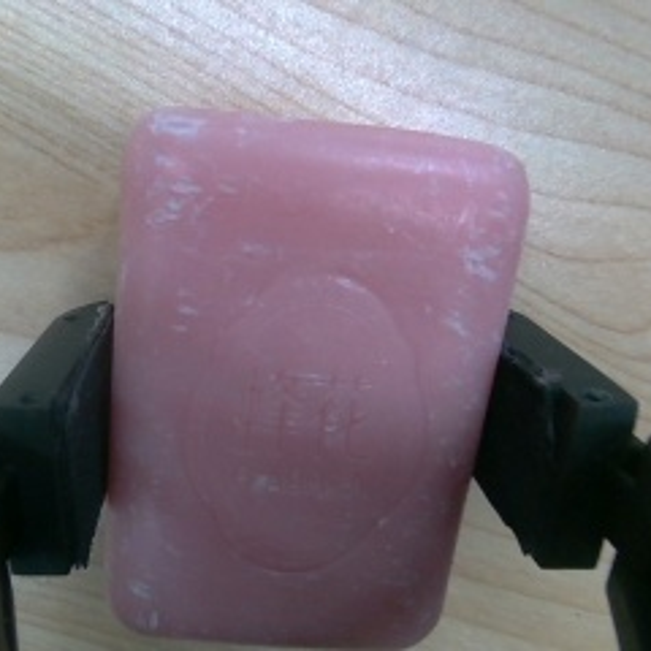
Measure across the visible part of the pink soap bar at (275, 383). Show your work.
True size: about 4.7 cm
Edges: (111, 366), (484, 405)
Size in the image = sqrt((484 - 111)^2 + (405 - 366)^2) = 375 px
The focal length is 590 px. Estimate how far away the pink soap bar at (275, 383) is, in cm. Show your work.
Depth = focal length * true size / size in the image = 590 * 4.7 / 375 = 7.4 cm
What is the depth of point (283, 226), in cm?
6.7
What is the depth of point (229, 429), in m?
0.072
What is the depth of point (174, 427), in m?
0.073
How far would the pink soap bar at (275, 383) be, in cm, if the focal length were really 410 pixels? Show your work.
Depth = focal length * true size / size in the image = 410 * 4.7 / 375 = 5.1 cm
